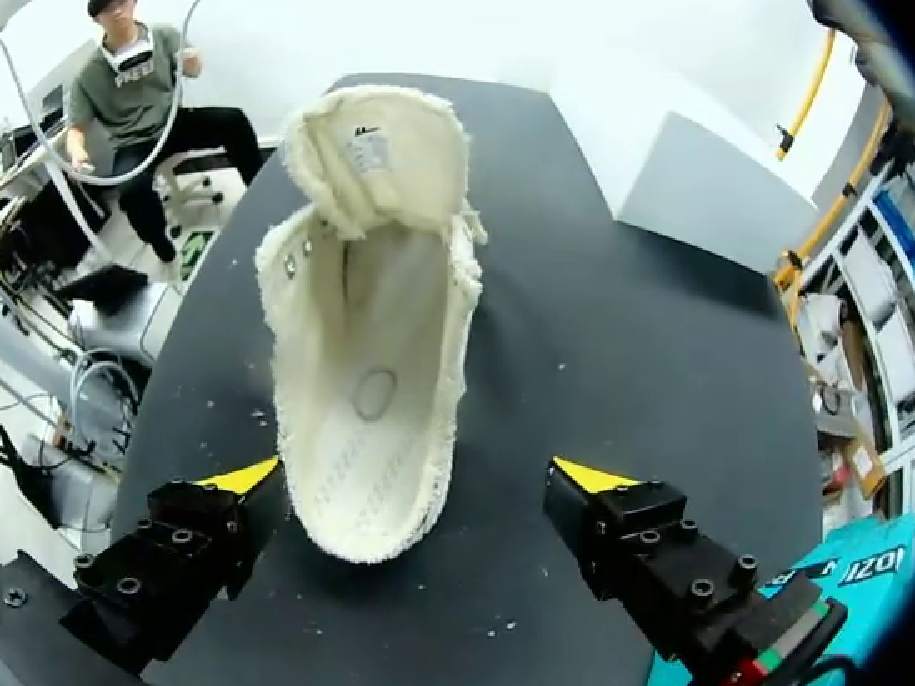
Estimate the camera's range to the shoe near <367, 365>. Tell me briefly. Answer: 209 millimetres from the camera.
Set the gripper width for the shoe near <367, 365>: how wide is it? Answer in a sentence. Answer: My estimate is 83 millimetres.
